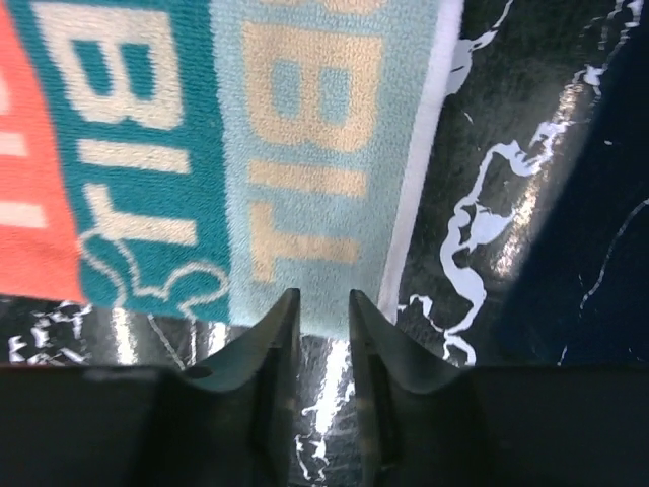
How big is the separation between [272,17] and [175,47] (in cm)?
3.2

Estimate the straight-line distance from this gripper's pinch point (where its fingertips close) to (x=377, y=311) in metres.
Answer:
0.034

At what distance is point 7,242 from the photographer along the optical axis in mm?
159

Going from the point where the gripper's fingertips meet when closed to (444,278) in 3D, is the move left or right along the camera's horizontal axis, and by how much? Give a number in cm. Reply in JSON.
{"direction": "right", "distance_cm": 5.1}

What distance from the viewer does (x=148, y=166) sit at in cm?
14.1

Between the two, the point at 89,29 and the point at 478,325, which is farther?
the point at 478,325

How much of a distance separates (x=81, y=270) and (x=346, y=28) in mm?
138

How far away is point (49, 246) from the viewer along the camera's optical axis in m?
0.159

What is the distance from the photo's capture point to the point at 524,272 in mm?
164

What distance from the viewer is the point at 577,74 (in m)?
0.128

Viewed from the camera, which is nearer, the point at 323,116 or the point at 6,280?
the point at 323,116

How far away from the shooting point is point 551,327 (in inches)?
6.92

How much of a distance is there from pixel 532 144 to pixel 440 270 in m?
0.060

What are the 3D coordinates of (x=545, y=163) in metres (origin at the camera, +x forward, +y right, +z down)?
(0.142, 0.078, -0.030)

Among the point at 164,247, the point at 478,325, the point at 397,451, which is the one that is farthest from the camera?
the point at 478,325

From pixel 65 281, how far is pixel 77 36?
0.317 feet

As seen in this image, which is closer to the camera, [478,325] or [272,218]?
[272,218]

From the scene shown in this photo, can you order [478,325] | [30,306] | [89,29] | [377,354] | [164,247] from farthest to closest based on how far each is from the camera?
[30,306], [478,325], [164,247], [89,29], [377,354]

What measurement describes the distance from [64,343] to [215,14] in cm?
19.3

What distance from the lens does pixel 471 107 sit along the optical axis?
0.136 metres

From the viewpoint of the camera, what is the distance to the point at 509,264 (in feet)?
0.535

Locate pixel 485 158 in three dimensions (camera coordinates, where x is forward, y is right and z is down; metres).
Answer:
(0.144, 0.057, -0.032)

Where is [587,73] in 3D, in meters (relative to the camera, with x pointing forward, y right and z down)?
(0.127, 0.084, -0.056)

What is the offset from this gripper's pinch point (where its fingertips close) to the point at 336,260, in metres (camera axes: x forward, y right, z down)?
(0.005, 0.005, -0.015)

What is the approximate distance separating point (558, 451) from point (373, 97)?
0.379 ft

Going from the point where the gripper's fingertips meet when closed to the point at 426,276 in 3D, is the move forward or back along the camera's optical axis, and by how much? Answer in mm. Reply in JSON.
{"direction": "forward", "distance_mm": 21}

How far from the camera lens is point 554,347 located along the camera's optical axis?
0.181 m
